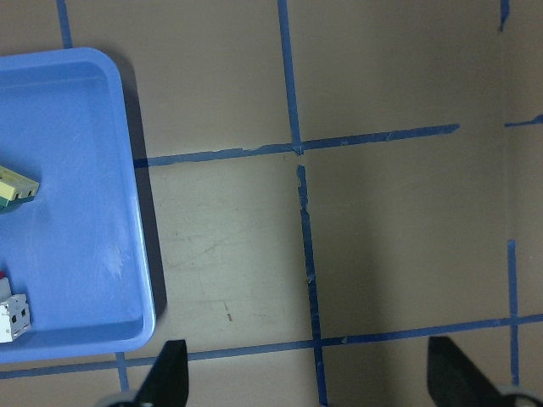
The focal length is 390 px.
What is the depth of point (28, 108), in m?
0.44
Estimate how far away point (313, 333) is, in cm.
47.5
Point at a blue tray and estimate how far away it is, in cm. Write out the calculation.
Position in the image: (139, 253)
Edge pixels: (50, 51), (79, 356)
Size in pixels = sqrt((79 - 50)**2 + (356 - 51)**2) = 306 px
Actual size ~ 33.1 cm
Depth = focal length * actual size / size in pixels = 390 * 33.1 / 306 = 42.2 cm
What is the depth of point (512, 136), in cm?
44.7
